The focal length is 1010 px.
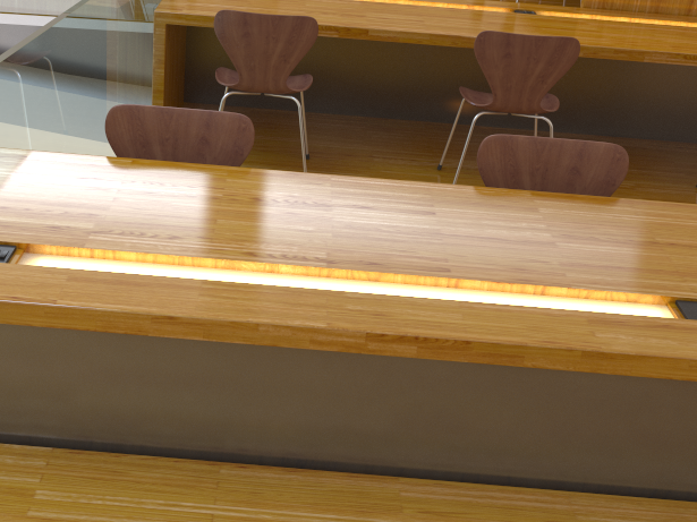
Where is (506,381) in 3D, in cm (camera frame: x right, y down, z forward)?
(29, 22, 189)

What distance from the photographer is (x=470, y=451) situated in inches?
77.2

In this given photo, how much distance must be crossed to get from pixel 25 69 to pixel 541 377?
66.3 inches

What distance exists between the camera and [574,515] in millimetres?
1924

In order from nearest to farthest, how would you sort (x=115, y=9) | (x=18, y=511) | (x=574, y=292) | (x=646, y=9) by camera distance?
(x=18, y=511) < (x=574, y=292) < (x=115, y=9) < (x=646, y=9)

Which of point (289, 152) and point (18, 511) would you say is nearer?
point (18, 511)

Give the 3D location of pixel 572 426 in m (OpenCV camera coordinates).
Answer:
(0.42, 0.31, 1.94)

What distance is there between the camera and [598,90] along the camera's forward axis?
486cm

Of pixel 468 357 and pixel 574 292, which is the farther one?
pixel 574 292

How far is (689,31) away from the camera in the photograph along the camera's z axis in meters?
4.45

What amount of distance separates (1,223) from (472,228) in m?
1.03

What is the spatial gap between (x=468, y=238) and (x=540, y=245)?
0.51 ft

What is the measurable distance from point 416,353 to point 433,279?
0.81 feet

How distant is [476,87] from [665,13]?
931mm

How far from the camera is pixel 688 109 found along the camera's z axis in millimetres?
4917

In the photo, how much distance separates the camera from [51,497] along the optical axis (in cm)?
180

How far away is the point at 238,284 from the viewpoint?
1930mm

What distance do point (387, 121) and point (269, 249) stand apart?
2.87m

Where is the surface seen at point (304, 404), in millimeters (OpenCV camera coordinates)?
(-84, 270, 1907)

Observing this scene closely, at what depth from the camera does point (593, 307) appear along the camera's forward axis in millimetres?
2049

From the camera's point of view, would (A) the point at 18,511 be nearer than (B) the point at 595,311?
Yes

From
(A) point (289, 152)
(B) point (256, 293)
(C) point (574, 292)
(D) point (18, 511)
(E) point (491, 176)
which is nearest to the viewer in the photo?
(D) point (18, 511)

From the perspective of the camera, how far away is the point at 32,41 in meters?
2.76
